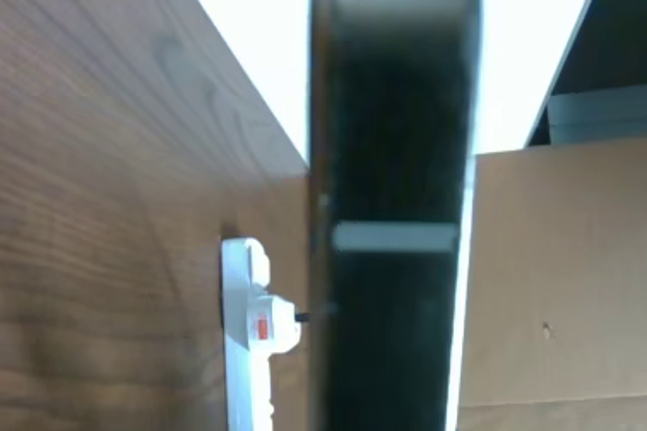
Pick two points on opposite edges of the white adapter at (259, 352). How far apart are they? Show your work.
Actual size ~ 5.5 cm
Edges: (224, 354), (286, 352)
Size in pixels = sqrt((286 - 224)**2 + (354 - 352)**2) = 62 px
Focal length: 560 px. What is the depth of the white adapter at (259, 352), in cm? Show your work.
Depth = focal length * actual size / size in pixels = 560 * 5.5 / 62 = 49.7 cm
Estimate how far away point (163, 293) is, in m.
0.395
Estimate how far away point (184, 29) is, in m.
0.467
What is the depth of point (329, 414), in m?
0.054
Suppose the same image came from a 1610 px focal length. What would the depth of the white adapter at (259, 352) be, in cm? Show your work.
Depth = focal length * actual size / size in pixels = 1610 * 5.5 / 62 = 142.8 cm
